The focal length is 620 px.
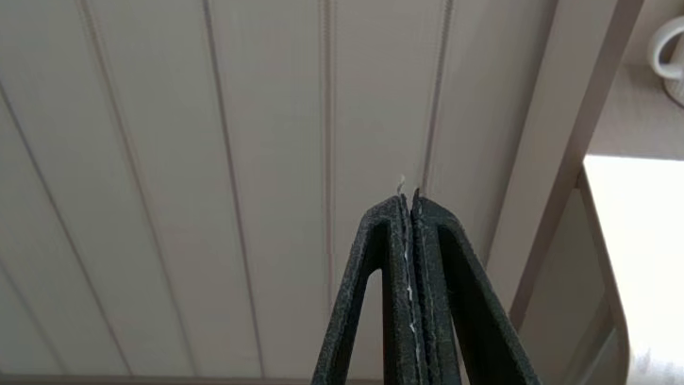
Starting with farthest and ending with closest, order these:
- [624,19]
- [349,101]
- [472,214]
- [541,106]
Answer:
[472,214]
[349,101]
[541,106]
[624,19]

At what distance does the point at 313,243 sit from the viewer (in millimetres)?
903

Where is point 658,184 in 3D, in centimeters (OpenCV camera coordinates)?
(26.6, -0.6, 51.2)

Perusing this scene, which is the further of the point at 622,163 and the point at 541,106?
the point at 541,106

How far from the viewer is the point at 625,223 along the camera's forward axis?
481 mm

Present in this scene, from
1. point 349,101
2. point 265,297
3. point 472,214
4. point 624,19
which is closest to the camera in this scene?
point 624,19

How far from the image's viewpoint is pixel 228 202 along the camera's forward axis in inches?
33.36

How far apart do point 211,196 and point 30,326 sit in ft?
1.547

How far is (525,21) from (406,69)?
0.446 feet

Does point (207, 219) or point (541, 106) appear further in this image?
point (207, 219)

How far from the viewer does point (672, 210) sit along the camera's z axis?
489mm

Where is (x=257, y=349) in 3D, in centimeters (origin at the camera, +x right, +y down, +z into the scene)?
(-15.2, 28.3, 109.2)

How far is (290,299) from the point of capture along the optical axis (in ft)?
3.255

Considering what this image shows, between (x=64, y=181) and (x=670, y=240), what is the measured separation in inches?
28.15

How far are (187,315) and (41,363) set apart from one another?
335 mm

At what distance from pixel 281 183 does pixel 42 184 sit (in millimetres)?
317

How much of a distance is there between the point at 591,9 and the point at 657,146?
5.71 inches

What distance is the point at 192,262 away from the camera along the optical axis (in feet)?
3.068

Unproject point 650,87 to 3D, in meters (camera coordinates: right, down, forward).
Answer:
(0.307, -0.104, 0.616)

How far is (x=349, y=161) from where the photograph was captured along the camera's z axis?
0.798m

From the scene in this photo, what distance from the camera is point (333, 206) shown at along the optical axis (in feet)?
2.792

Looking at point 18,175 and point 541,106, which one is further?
point 18,175

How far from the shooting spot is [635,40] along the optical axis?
2.070 ft
